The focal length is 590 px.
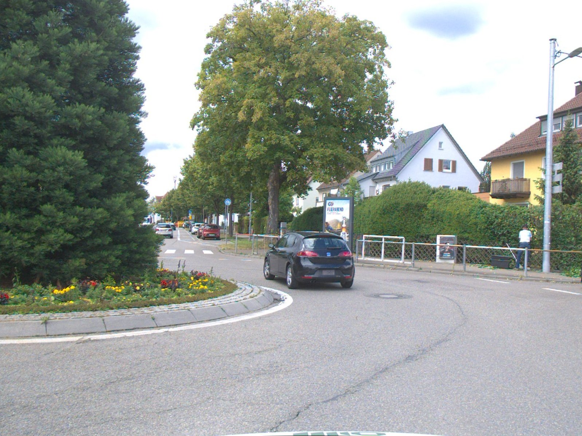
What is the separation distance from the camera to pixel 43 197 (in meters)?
11.0

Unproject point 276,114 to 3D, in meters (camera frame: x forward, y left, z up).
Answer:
(38.93, 0.93, 6.52)

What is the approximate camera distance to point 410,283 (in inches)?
676

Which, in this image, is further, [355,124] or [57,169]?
[355,124]

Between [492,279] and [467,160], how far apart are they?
47.3 m

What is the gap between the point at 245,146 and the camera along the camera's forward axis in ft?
120

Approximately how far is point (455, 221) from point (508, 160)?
1965 cm

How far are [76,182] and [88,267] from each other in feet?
5.05

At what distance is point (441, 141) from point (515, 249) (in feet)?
147

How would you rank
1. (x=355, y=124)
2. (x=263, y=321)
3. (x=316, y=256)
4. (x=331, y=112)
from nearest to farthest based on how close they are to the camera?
(x=263, y=321) < (x=316, y=256) < (x=355, y=124) < (x=331, y=112)

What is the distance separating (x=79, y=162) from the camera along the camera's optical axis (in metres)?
10.8

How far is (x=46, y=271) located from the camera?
35.5 ft

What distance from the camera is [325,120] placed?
35.6 meters

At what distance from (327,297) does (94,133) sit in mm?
6054

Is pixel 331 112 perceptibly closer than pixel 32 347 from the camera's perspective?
No

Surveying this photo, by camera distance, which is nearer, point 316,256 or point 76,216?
point 76,216

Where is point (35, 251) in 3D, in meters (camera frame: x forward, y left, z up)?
(10.50, 4.50, -0.56)

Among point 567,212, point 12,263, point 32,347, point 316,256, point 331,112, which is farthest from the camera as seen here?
point 331,112

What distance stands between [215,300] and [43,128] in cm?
446

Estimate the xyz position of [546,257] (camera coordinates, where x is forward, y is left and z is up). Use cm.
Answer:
(2212, -975, -142)

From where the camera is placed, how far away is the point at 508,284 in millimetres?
17829

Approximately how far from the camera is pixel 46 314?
8.77 meters

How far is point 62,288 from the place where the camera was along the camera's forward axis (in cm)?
1034
